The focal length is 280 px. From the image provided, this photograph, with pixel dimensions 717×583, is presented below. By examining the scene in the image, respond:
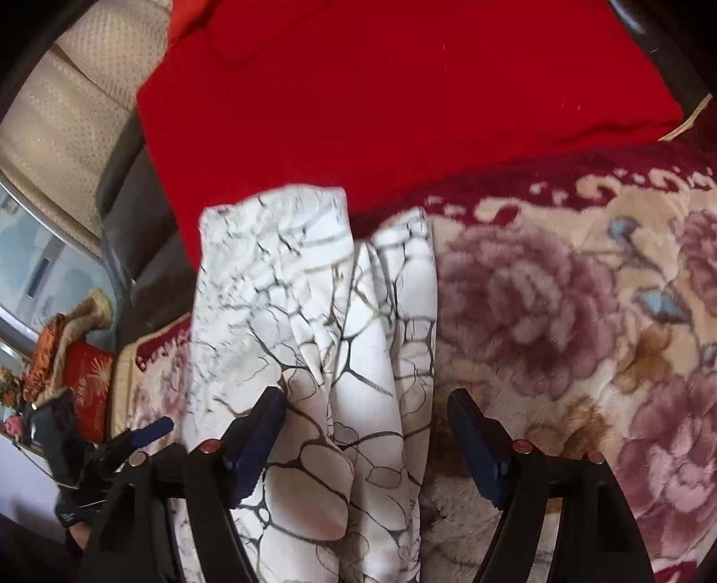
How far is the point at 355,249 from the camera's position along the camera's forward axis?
5.65 inches

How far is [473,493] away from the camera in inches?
4.03

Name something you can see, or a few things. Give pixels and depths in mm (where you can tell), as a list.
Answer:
- beige cushion [76,90]
- bright red cloth [381,112]: 241 mm

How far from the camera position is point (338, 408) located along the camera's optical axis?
0.113m

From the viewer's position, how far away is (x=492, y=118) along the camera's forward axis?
8.13 inches

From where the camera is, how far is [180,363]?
1.282ft

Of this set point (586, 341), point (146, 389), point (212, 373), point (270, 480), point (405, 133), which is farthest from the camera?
point (146, 389)

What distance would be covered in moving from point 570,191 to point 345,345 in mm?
217

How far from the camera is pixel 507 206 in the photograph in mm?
185

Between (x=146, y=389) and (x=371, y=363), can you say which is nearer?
(x=371, y=363)

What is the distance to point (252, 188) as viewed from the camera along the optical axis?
323mm

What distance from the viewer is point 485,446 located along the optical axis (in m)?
0.071

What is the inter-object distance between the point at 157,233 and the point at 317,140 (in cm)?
43.3

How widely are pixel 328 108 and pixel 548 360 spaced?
1.067ft

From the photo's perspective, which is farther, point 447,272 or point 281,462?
point 447,272

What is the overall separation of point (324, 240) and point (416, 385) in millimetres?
87

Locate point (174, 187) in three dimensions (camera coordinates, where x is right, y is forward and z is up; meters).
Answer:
(-0.311, 0.343, 0.212)

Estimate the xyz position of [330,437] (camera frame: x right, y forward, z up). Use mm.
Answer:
(-13, 104, -49)
